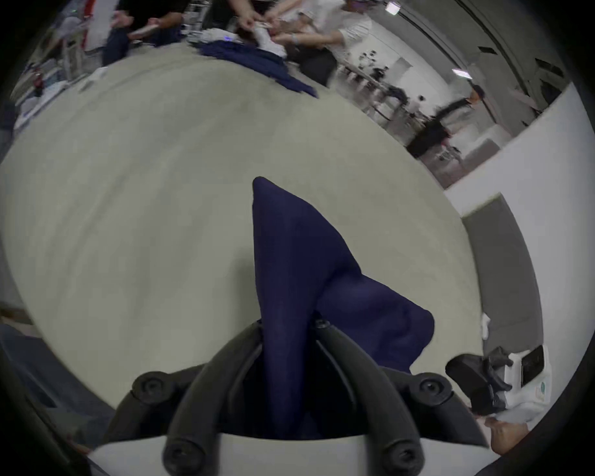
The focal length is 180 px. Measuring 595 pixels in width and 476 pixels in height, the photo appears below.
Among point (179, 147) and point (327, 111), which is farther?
point (327, 111)

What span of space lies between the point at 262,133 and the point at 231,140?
7.0 cm

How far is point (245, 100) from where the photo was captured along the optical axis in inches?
13.23

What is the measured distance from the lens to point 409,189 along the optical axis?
55.5 centimetres

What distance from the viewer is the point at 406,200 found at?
0.49 meters

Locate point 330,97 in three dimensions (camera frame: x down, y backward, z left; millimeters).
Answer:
(-582, -615, -138)

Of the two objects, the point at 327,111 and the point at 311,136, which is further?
the point at 327,111

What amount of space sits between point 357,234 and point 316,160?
0.541ft

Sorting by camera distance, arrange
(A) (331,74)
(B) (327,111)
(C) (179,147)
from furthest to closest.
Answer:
(A) (331,74) > (B) (327,111) > (C) (179,147)

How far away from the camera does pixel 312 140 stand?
37.5 centimetres

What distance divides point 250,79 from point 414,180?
2.286 feet

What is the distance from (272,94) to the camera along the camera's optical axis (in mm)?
402

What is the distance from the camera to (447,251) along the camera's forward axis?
21.28 inches

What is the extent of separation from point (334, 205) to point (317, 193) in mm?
36

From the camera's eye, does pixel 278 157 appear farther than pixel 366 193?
No

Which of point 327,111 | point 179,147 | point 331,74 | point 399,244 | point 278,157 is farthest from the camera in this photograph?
point 331,74

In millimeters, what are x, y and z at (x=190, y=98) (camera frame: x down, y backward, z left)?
(-287, -267, 221)

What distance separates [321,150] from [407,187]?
370mm

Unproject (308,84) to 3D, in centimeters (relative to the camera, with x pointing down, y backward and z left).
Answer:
(-63.6, -59.1, -4.6)

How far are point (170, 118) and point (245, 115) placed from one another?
0.15 m

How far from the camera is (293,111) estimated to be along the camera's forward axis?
40.0 centimetres

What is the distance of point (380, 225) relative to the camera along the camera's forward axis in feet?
1.18

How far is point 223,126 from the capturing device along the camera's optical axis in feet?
0.90
